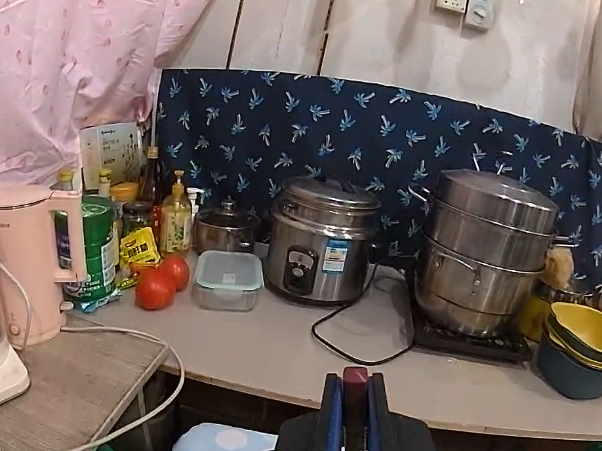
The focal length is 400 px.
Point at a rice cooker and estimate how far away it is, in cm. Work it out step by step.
Pixel: (321, 248)
Opposite edges: (270, 234), (369, 251)
Size in pixels = sqrt((369 - 270)^2 + (251 - 234)^2) = 100 px
True size ≈ 22.6 cm
Depth = focal length * true size / size in pixels = 400 * 22.6 / 100 = 90.4 cm
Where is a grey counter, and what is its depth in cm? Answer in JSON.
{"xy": [256, 339], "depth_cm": 75.3}
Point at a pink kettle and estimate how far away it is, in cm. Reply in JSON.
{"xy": [33, 261], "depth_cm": 48.3}
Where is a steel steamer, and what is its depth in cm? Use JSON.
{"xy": [485, 254], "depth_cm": 75.8}
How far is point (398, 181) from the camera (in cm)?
108.3
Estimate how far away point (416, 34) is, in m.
1.023
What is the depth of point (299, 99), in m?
1.008
